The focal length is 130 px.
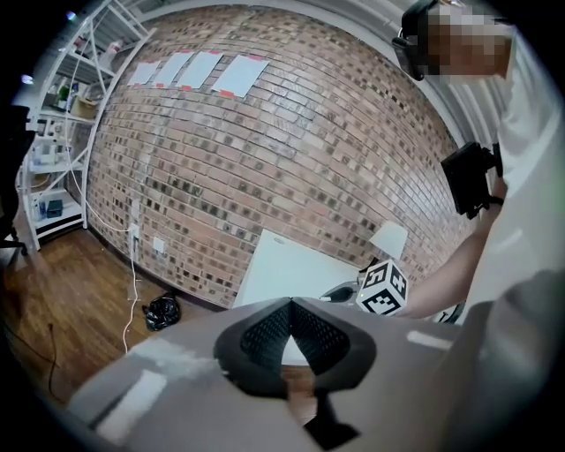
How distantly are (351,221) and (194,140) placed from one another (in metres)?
0.987

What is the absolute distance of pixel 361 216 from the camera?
746 mm

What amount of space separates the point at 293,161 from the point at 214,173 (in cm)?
41.1

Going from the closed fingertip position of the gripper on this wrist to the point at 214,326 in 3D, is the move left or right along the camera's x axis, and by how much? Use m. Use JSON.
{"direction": "left", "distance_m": 0.048}

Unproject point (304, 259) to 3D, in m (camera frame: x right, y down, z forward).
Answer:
(0.079, 0.129, 0.578)

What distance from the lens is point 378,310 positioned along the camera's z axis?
0.187m

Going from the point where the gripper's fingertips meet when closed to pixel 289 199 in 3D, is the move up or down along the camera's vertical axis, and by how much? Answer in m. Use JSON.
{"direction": "up", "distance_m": 0.214}

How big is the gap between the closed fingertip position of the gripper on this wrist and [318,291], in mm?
319

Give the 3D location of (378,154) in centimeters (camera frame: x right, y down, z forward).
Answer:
(55.1, -45.5, 64.3)

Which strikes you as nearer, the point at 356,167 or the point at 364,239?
the point at 356,167

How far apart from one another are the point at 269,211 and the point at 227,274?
1.554 feet

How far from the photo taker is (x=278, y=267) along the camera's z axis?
1.361 ft

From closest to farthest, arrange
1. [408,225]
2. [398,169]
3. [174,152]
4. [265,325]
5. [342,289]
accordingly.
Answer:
[265,325] → [342,289] → [174,152] → [398,169] → [408,225]

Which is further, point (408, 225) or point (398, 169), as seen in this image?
point (408, 225)

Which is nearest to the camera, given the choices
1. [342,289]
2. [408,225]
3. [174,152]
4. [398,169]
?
[342,289]

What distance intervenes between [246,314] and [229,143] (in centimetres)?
74.4

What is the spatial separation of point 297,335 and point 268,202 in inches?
24.99

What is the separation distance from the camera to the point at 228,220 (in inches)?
26.87

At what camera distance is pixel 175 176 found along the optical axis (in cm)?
58.1

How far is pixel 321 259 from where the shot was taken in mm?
671

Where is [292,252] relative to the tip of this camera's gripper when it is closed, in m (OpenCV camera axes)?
(0.021, 0.046, 0.484)

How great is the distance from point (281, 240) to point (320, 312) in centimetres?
59.0

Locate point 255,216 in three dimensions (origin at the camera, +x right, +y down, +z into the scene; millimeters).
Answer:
(-161, -70, 692)

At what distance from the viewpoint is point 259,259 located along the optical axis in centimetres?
40.6

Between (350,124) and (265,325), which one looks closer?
(265,325)

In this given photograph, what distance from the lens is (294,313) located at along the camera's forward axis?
9.8 centimetres

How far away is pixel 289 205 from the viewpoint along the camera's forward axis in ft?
2.266
